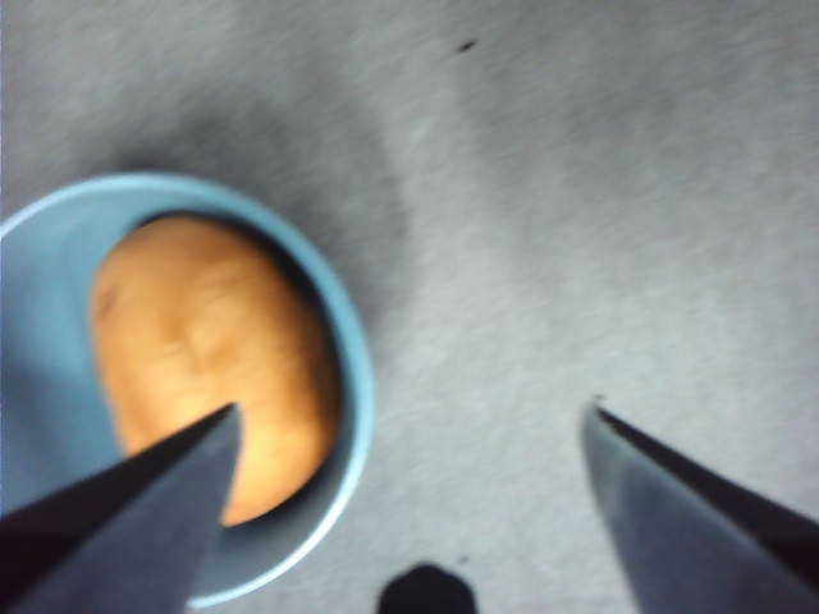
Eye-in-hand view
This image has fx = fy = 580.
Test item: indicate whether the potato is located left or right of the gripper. Left.
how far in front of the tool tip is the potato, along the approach 2.4cm.
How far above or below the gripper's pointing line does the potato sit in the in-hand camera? Up: 0.3cm.
